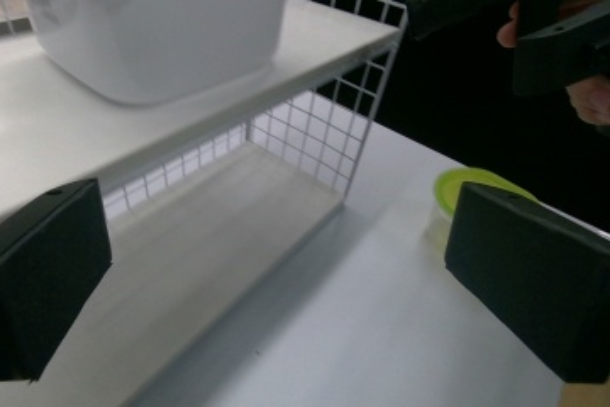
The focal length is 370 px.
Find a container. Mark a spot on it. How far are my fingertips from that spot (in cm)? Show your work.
Where the fingertips would meet: pixel (285, 210), depth ≈ 11.2 cm
Container: pixel (148, 43), depth ≈ 15.4 cm
Forward = object depth − fingertip depth = 15.4 − 11.2 = 4.2 cm
Right of the fingertips ≈ -5.4 cm
Down from the fingertips ≈ -7.0 cm
Straight-line distance = √(forward² + right² + down²) = √(4.2² + (-5.4)² + (-7.0)²) = 9.8 cm
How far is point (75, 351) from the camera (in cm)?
27.2
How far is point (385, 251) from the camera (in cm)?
38.6
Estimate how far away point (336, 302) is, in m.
0.34
